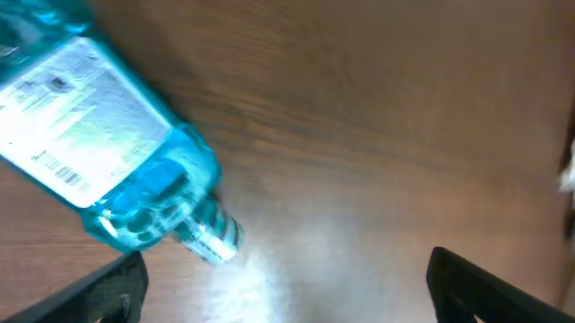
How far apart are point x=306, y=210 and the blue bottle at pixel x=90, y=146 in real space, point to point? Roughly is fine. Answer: Straight line: 161 mm.
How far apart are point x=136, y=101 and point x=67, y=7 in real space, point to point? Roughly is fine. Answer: Straight line: 60 mm.
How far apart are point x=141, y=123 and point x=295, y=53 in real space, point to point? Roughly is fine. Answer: Straight line: 118 mm.
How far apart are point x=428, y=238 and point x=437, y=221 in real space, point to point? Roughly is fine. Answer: Straight line: 22 mm.
